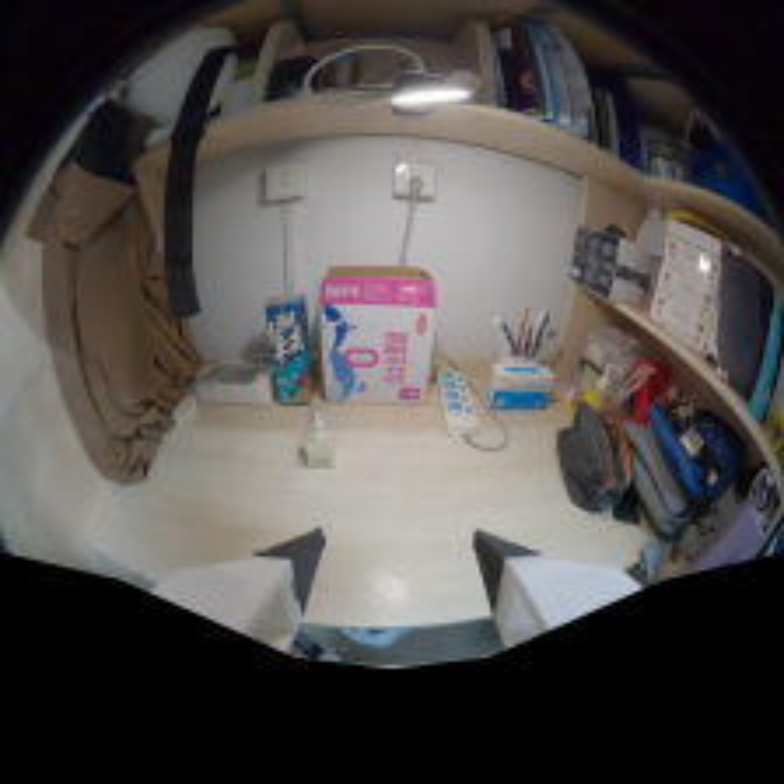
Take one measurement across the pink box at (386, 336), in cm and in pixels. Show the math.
True span ≈ 22.0 cm
Opposite edges: (320, 336), (432, 336)
Apparent span = 432 - 320 = 112 px
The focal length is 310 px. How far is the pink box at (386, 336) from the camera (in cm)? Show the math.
Distance = focal length × true span / apparent span = 310 × 22.0 / 112 = 60.9 cm
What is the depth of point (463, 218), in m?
0.623
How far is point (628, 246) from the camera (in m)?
0.395
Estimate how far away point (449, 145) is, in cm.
51.7
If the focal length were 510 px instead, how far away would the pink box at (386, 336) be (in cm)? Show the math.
Distance = focal length × true span / apparent span = 510 × 22.0 / 112 = 100.2 cm
